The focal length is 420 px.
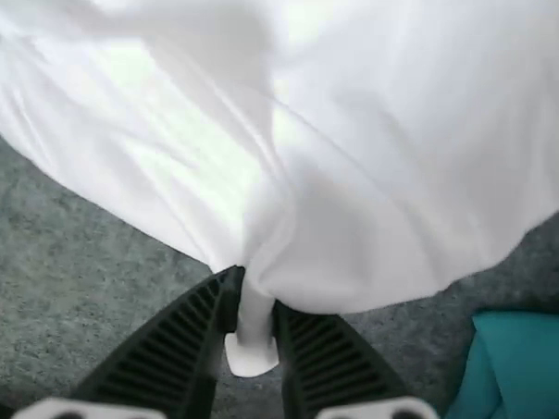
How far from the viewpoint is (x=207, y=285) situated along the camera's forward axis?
11.7 centimetres

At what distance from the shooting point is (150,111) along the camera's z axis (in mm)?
130

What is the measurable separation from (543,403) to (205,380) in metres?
0.139

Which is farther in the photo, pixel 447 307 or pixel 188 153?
pixel 447 307

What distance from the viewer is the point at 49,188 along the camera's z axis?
0.154 metres

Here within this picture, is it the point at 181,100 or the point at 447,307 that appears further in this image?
the point at 447,307

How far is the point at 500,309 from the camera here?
6.75 inches

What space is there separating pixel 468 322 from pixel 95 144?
160 millimetres

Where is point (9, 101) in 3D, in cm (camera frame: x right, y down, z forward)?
(-8.4, -3.4, 13.1)

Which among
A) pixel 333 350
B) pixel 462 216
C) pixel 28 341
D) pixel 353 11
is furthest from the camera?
pixel 28 341

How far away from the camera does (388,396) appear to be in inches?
3.19

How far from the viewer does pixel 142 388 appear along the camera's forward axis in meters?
0.082

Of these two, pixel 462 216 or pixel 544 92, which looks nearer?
pixel 544 92

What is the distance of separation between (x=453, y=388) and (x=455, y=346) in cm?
2.9

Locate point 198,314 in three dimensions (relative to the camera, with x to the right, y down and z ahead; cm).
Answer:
(-2.0, 2.6, 10.4)

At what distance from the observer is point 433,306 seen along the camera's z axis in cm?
17.3

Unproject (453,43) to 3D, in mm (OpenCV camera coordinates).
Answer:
(50, -47, 119)

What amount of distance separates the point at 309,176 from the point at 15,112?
0.310 ft

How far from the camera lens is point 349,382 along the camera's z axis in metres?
0.086

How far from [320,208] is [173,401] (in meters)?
0.075

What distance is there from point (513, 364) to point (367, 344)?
101mm

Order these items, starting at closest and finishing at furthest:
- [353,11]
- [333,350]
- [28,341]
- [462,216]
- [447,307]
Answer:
1. [333,350]
2. [353,11]
3. [462,216]
4. [447,307]
5. [28,341]

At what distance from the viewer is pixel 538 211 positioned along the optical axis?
0.463 feet
